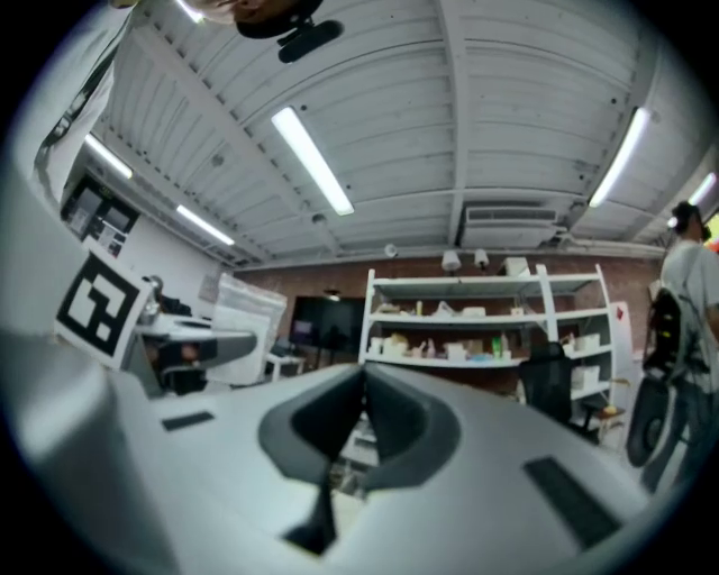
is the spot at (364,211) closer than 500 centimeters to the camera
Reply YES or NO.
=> YES
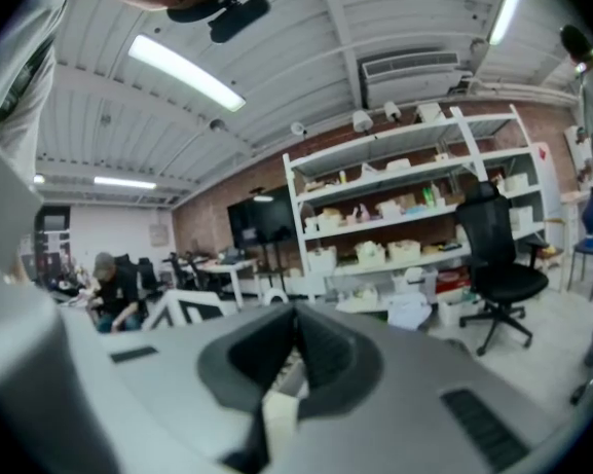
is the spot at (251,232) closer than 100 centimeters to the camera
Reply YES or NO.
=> NO
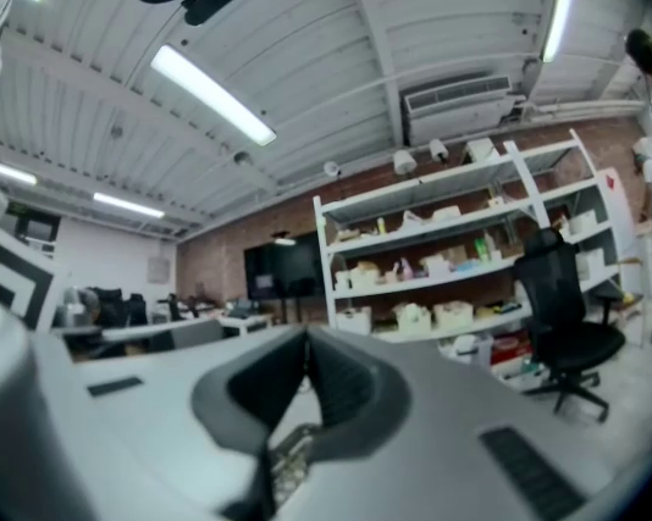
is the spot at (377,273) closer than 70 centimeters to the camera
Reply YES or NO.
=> NO
